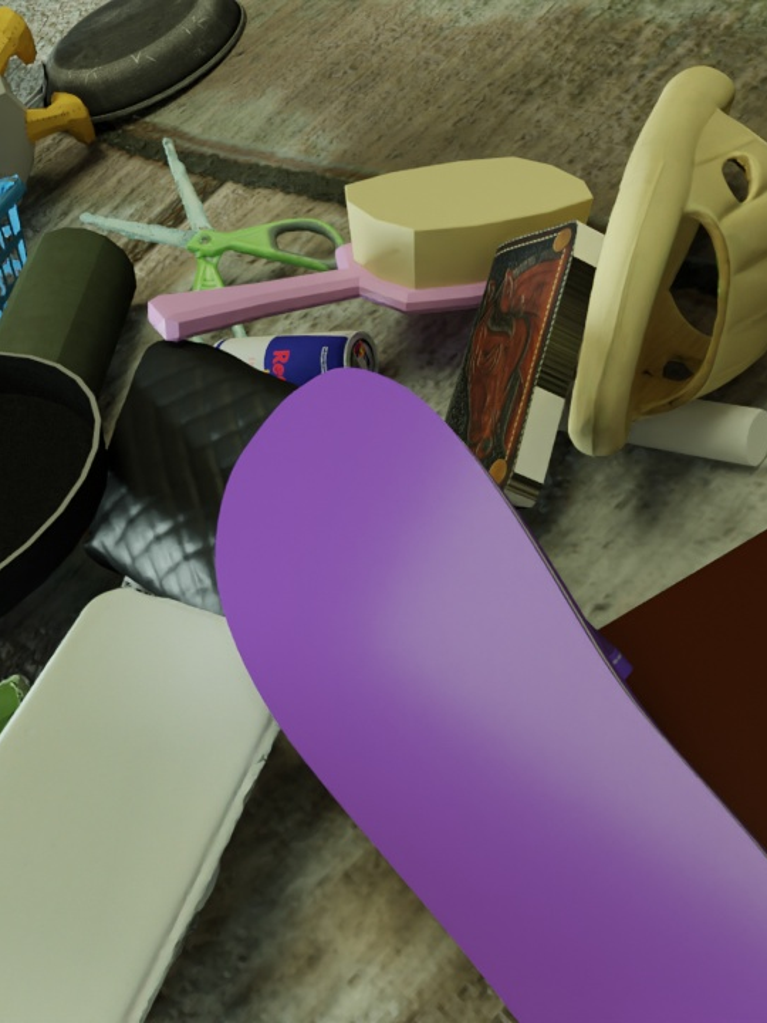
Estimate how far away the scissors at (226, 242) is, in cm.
77.6
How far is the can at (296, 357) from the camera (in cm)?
69.5
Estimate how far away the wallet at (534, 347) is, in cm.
56.9
